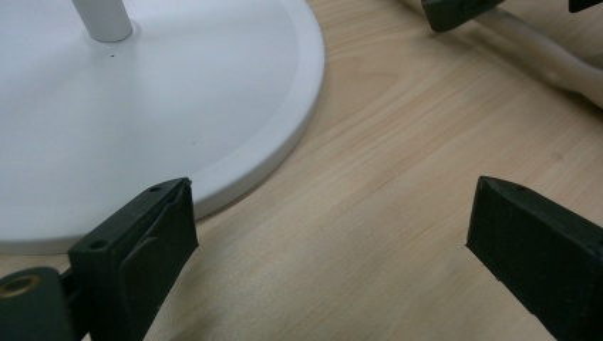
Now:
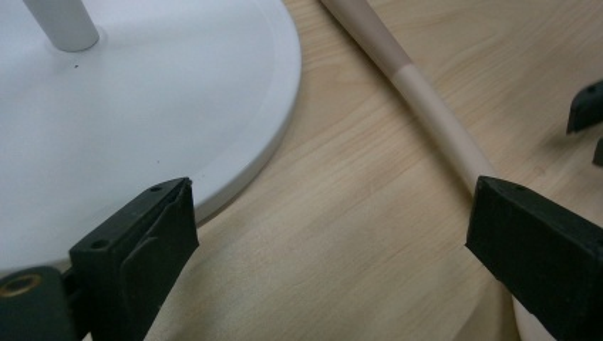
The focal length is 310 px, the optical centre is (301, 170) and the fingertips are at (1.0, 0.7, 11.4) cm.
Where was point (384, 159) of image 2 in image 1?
[407, 144]
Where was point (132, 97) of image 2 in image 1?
[166, 85]
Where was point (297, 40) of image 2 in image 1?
[320, 36]
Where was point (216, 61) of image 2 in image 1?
[244, 54]
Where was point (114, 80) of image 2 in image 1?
[148, 69]
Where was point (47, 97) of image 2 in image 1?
[86, 84]
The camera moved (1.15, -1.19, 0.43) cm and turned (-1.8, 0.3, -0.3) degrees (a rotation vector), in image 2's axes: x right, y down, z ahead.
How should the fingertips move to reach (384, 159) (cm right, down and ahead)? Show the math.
Same point in image 1: (407, 144)
Lens distortion: small
Without the rotation = (407, 144) rotated by (1.8, -0.3, 0.3) degrees = (406, 135)
Disparity in y = 135 - 159 = -24 px
Pixels from centre = 135 - 170 = -35 px
Depth = (focal length * move down - pixels from centre * move ahead) / disparity = (310 * (-1.19) - (-35) * 0.43) / (-24) = (-368.9 - (-15.05)) / (-24) = -353.85 / (-24) = 14.7 cm
Right of the camera = (x - centre x) * depth / focal length = (384 - 301) * 14.7 / 310 = 3.9 cm
Down from the camera = (y - centre y) * depth / focal length = (159 - 170) * 14.7 / 310 = -0.5 cm
From the fingertips = (right, down, depth) - fingertips = (3.9, -0.5, 14.7) - (1.0, 0.7, 11.4) = (2.9, -1.2, 3.3) cm
Between the fingers? no
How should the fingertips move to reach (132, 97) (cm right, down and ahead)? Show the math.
Same point in image 1: (166, 85)
Lens distortion: small
Without the rotation = (166, 85) rotated by (1.8, -0.3, 0.3) degrees = (163, 74)
Disparity in x = 163 - 132 = 31 px
Pixels from centre = 163 - 301 = -138 px
Depth = (focal length * move right - pixels from centre * move ahead) / disparity = (310 * 1.15 - (-138) * 0.43) / 31 = (356.5 - (-59.34)) / 31 = 415.84 / 31 = 13.4 cm
Right of the camera = (x - centre x) * depth / focal length = (132 - 301) * 13.4 / 310 = -7.3 cm
Down from the camera = (y - centre y) * depth / focal length = (97 - 170) * 13.4 / 310 = -3.2 cm
From the fingertips = (right, down, depth) - fingertips = (-7.3, -3.2, 13.4) - (1.0, 0.7, 11.4) = (-8.3, -3.9, 2.0) cm
Between the fingers? no
